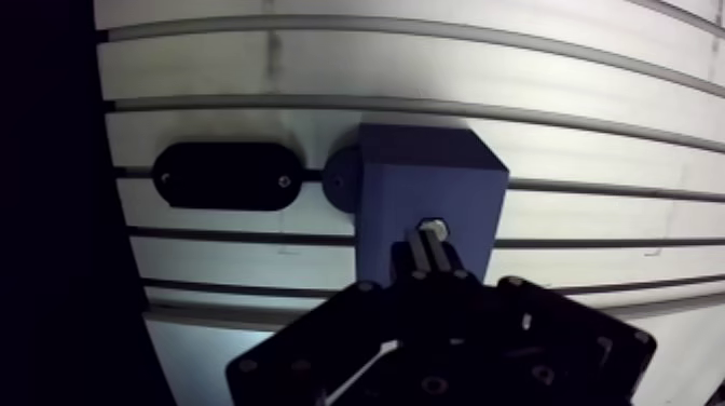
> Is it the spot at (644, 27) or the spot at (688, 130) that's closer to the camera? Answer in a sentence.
When the spot at (644, 27) and the spot at (688, 130) are compared by distance to the camera, the closer is the spot at (644, 27).
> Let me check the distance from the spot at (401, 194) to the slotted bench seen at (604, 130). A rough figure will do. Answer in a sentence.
Measured in 3D, the distance from the spot at (401, 194) to the slotted bench seen at (604, 130) is 7 inches.
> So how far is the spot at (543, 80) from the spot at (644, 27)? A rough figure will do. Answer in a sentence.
A straight line from the spot at (543, 80) to the spot at (644, 27) would be 4 inches long.
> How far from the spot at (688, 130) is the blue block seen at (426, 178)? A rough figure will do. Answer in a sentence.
In the real scene, the blue block seen at (426, 178) and the spot at (688, 130) are separated by 10 inches, point to point.
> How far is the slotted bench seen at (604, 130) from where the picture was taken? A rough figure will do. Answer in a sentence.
The slotted bench seen at (604, 130) sits 10 inches from the camera.
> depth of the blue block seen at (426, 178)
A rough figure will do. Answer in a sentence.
The distance between the camera and the blue block seen at (426, 178) comes out to 8 inches.
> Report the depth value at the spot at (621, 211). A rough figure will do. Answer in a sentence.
The distance from the camera to the spot at (621, 211) is 11 inches.
